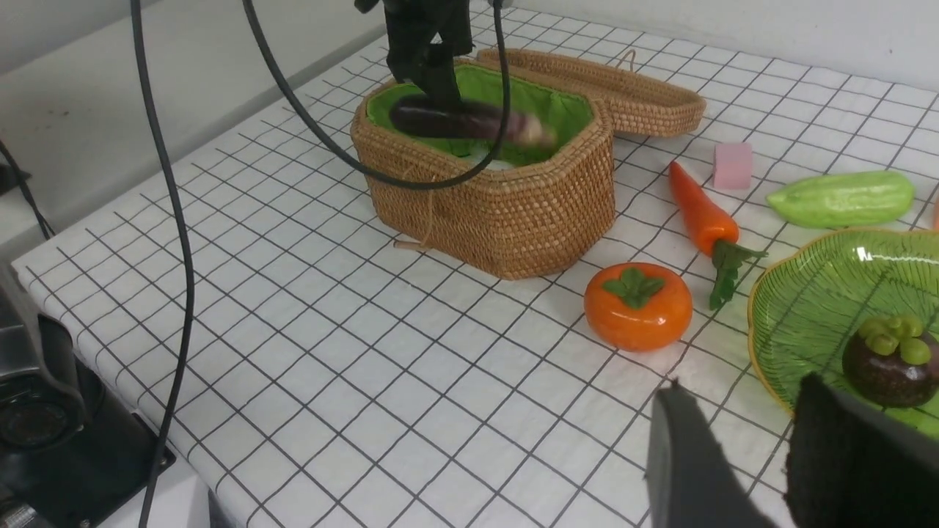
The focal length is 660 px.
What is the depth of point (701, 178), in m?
0.735
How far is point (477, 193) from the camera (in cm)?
59.0
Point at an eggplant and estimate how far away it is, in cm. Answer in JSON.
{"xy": [422, 119], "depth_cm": 61.8}
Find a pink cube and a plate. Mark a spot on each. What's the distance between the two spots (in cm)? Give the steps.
Pink cube: pixel (731, 152), depth ≈ 70.4 cm
Plate: pixel (862, 273), depth ≈ 58.7 cm
Offset in the image plane ≈ 14.6 cm
Depth offset = 70.4 - 58.7 = 11.7 cm
Straight-line distance = √(offset in the image plane² + depth offset²) = √(14.6² + 11.7²) = 18.7 cm
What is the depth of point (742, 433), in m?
0.508
